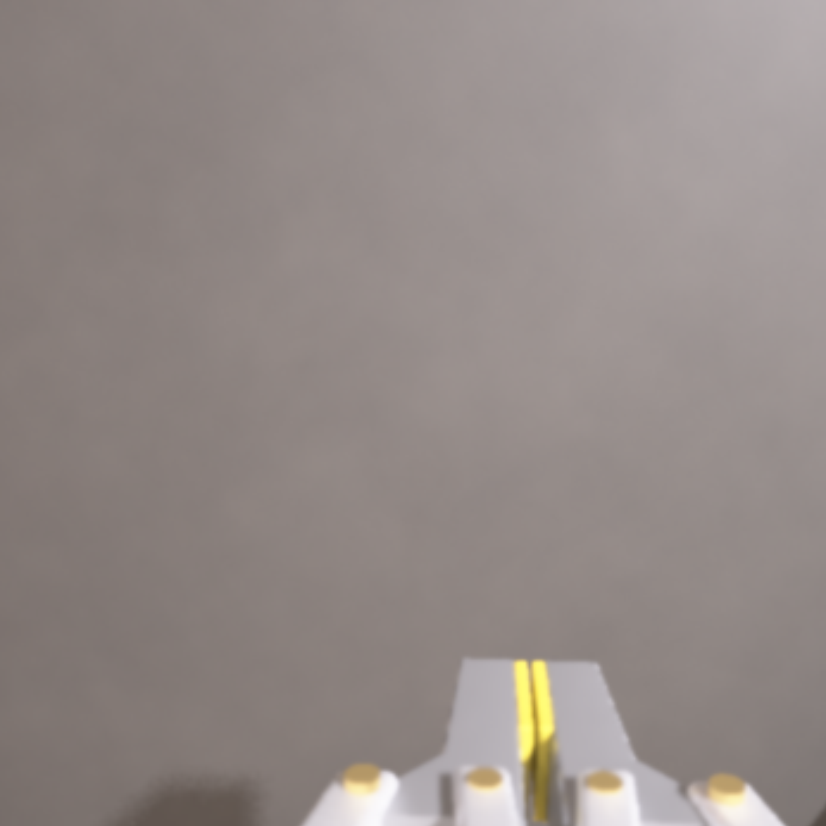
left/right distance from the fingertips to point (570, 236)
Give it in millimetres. Right by 15 millimetres.
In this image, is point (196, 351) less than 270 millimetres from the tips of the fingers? Yes.
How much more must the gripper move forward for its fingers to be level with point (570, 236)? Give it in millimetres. 104 millimetres.
